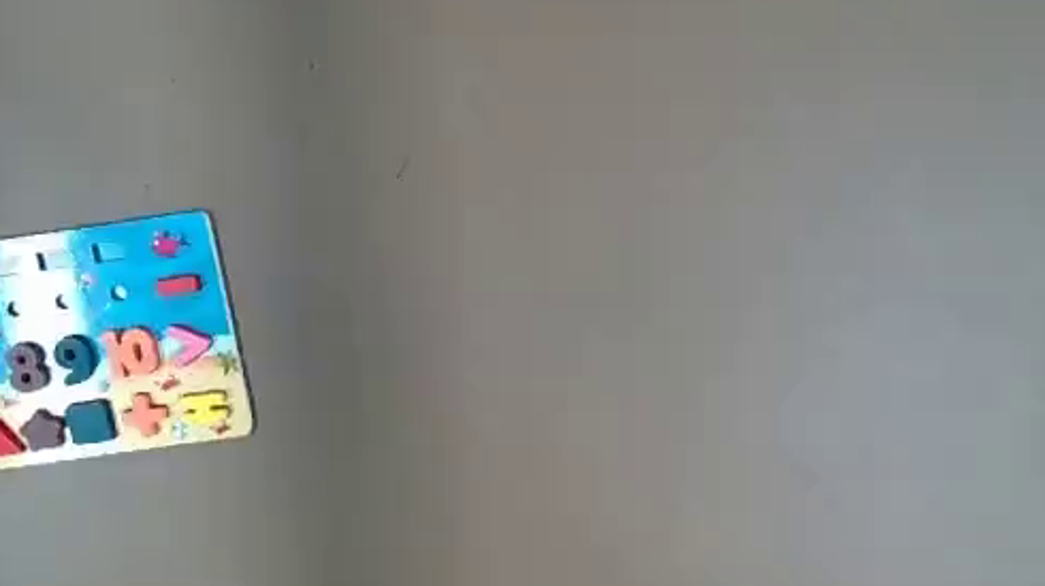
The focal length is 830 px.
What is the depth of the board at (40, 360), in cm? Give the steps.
Actual size ≈ 17.5 cm
Edge pixels: (24, 237), (53, 459)
Size in the image = √((53 − 24)² + (459 − 237)²) = 224 px
Distance from the camera = focal length × actual size / size in the image = 830 × 17.5 / 224 = 64.8 cm
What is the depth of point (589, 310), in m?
0.64
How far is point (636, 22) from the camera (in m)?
0.60
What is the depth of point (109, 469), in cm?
65.6
